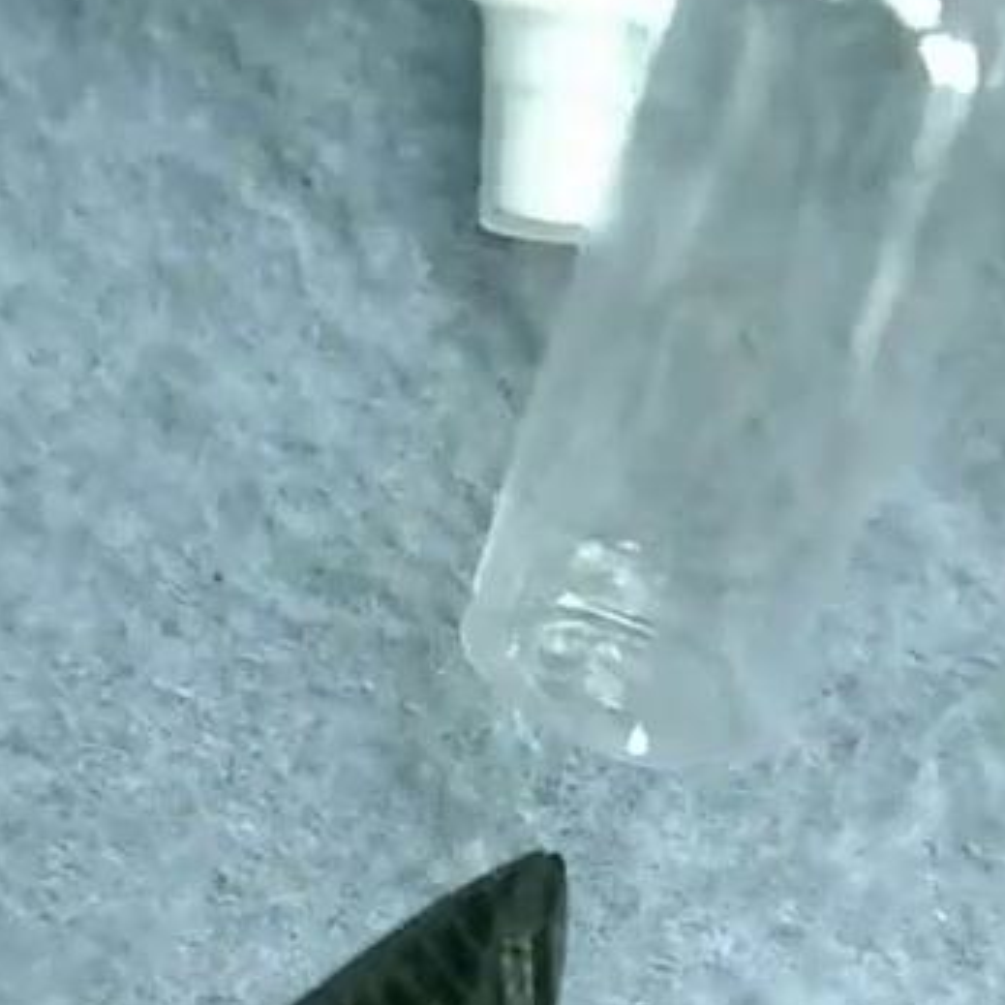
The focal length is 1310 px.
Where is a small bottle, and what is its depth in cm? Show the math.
Pixel: (768, 294)
Endpoints: (573, 283), (929, 407)
Span in the image = √((929 − 573)² + (407 − 283)²) = 377 px
True span ≈ 5.0 cm
Distance from the camera = focal length × true span ÷ span in the image = 1310 × 5.0 ÷ 377 = 17.4 cm
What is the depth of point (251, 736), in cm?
19.1
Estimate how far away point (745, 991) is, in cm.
20.3
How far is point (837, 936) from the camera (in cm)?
20.0
